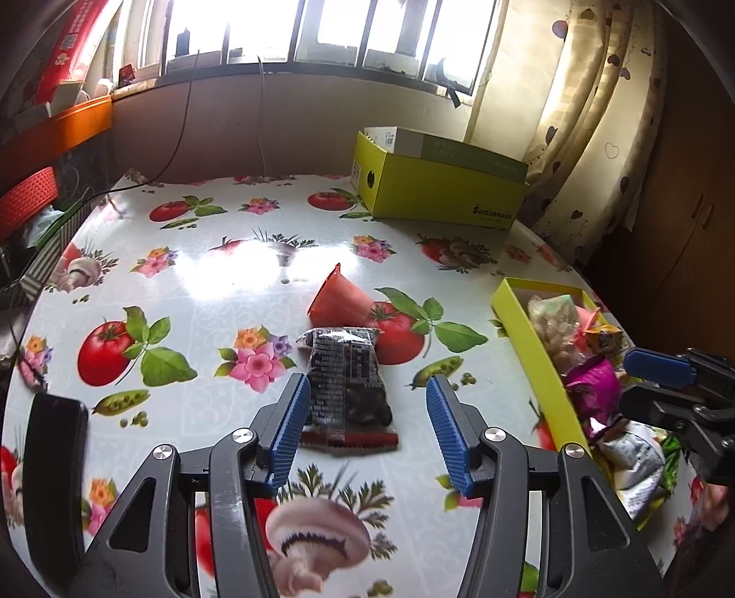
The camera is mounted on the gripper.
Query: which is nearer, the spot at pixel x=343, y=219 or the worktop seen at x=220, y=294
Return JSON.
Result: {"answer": "worktop seen at x=220, y=294"}
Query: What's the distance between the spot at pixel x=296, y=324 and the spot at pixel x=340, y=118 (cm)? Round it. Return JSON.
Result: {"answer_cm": 49}
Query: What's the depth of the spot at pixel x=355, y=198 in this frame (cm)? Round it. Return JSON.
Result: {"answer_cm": 42}
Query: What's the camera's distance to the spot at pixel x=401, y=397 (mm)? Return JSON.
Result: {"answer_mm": 191}
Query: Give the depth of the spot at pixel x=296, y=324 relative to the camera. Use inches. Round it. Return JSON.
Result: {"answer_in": 9}
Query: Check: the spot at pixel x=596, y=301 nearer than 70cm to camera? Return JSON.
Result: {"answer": true}
